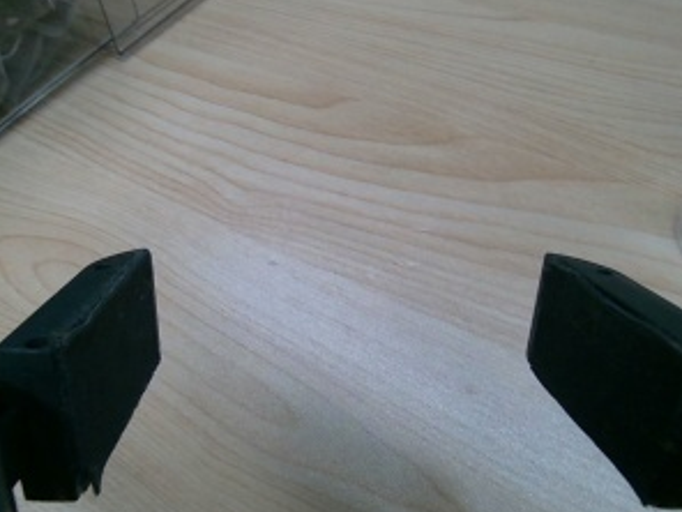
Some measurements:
far object the spot at (501, 21) vs the spot at (252, 441) ... spot at (501, 21)
the spot at (252, 441) to the spot at (547, 132) straight line (cm) ... 16
the spot at (480, 349) depth estimate (cm) ... 15
the spot at (641, 26) distance from viewpoint (cm) ... 25
camera-nearest of the spot at (355, 386) and the spot at (604, 305) ... spot at (604, 305)
range to the spot at (547, 132) (cm) ... 21
range the spot at (641, 26) to the spot at (501, 21) (cm) ... 7
real distance the spot at (604, 305) to the spot at (480, 349) (cm) ... 7
